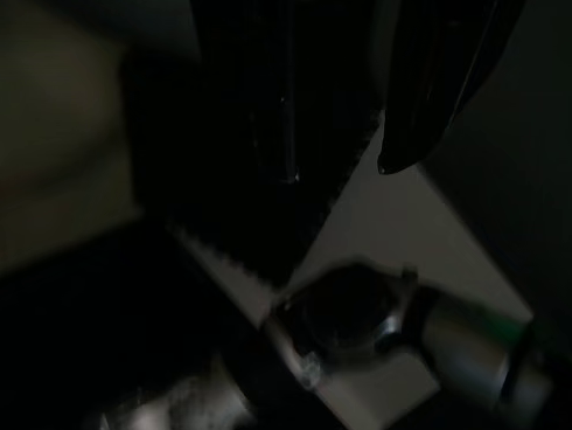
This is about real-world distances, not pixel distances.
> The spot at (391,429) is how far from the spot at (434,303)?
0.771 m
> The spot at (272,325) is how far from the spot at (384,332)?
0.084 m
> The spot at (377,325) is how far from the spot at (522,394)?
0.108 m
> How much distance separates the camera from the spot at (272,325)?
0.345 m
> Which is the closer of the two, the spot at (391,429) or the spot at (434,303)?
The spot at (434,303)
